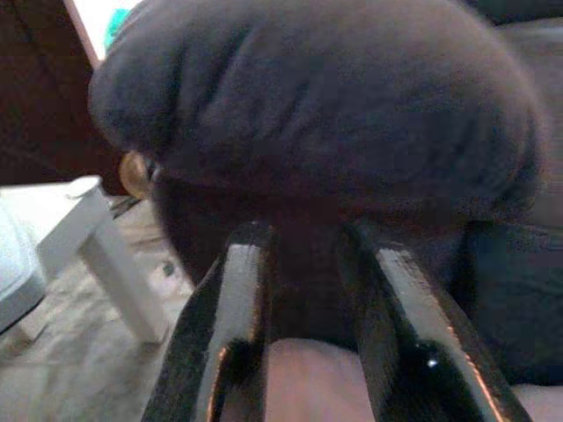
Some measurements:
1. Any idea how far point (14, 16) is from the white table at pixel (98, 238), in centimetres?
71.6cm
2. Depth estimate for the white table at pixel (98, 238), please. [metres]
0.554m
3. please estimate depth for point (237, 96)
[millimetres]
169mm
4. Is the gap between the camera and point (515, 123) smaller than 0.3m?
Yep
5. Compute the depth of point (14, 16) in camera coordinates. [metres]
0.874m
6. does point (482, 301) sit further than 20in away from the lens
Nope
